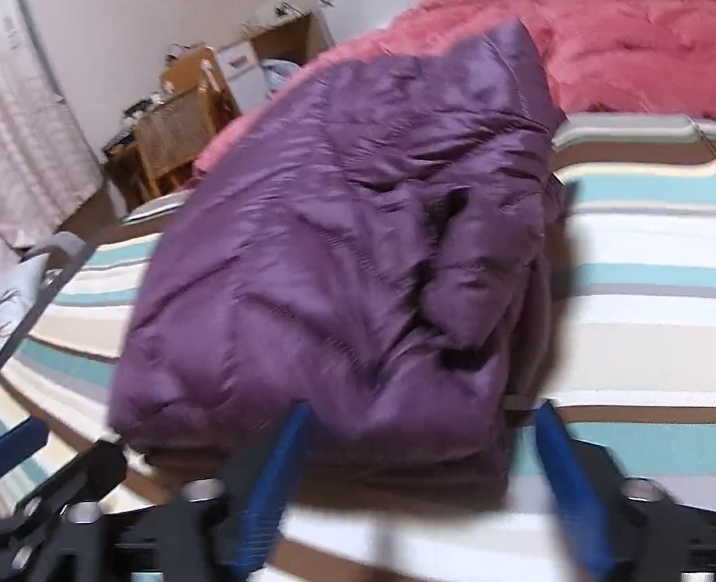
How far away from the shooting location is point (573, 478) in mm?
74

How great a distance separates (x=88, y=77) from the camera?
1550mm

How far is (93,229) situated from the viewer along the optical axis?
167.1 cm

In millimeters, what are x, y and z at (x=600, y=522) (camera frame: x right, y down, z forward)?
(42, 43, 60)

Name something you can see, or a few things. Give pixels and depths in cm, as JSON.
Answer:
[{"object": "jacket", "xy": [320, 282], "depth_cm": 15.5}]

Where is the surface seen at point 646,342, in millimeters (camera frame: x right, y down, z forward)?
(130, 23, 160)

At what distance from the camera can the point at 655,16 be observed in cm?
59.4

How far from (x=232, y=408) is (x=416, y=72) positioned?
21.2cm

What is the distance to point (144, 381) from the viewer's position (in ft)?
0.606

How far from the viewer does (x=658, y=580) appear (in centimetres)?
4.1

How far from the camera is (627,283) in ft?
0.616

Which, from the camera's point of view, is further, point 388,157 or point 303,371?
point 388,157

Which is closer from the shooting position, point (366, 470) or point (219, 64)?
point (366, 470)

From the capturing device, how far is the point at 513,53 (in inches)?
7.29

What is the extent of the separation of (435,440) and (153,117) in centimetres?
163.8

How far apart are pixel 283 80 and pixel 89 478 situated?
7.749 feet

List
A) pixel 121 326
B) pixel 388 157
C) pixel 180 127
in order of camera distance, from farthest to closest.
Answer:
1. pixel 180 127
2. pixel 121 326
3. pixel 388 157

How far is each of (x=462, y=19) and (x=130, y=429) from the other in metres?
1.243
